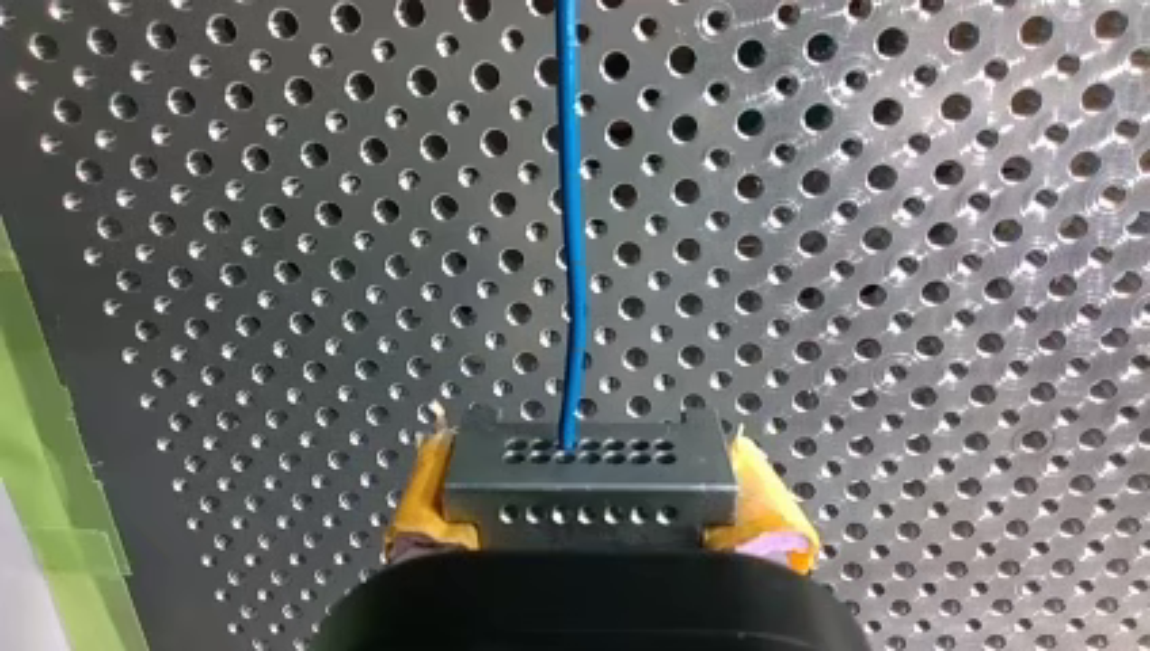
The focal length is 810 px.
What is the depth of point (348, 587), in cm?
35.9
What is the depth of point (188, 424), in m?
0.33
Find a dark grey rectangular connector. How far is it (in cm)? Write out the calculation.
Pixel: (633, 492)
Opposite edges: (448, 477), (733, 477)
Apparent size = 733 - 448 = 285 px
Actual size ≈ 4.1 cm
Depth = focal length × actual size / apparent size = 810 × 4.1 / 285 = 11.7 cm
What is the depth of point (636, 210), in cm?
26.8
